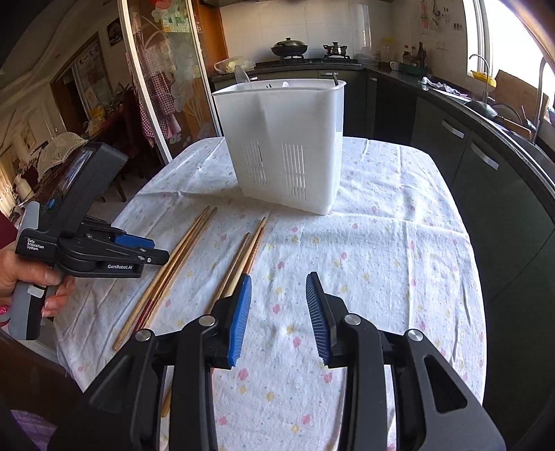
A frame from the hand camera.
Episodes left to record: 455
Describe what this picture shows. A hand holds a black device at the left of a kitchen table, where thin sticks lie on a pale patterned covering in front of a tall white container.
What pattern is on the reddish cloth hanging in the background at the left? Checked
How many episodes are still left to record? There are 455 episodes left to record.
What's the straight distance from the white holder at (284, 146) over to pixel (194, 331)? approximately 197 millimeters
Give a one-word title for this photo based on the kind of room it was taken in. Kitchen
